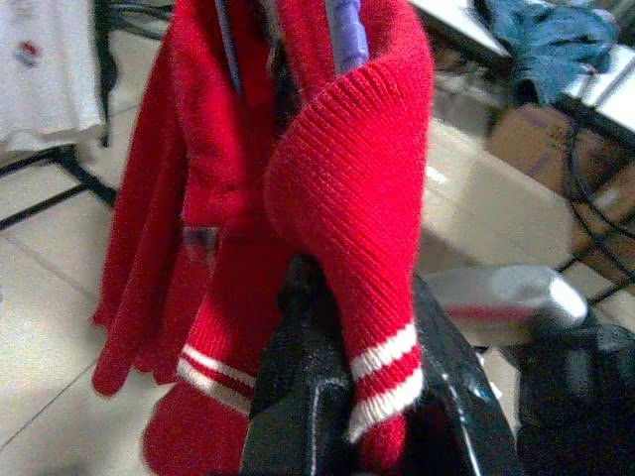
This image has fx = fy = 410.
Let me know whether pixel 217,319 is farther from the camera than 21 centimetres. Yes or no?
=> No
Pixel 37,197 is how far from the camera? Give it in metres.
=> 0.912 metres
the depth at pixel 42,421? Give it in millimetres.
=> 709 millimetres
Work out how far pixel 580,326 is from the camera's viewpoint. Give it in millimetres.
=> 350 millimetres
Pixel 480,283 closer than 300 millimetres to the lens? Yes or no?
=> No
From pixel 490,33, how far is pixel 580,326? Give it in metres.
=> 0.491 metres
